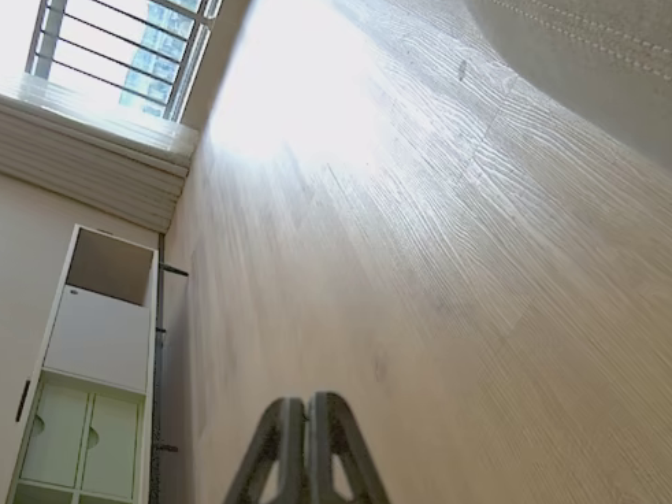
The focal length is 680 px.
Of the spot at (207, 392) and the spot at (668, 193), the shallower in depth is the spot at (668, 193).
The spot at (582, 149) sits 31.3 in from the camera.
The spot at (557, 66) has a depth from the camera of 13.6 in.
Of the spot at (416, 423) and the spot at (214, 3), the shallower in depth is the spot at (416, 423).
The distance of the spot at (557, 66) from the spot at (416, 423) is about 26.7 in.
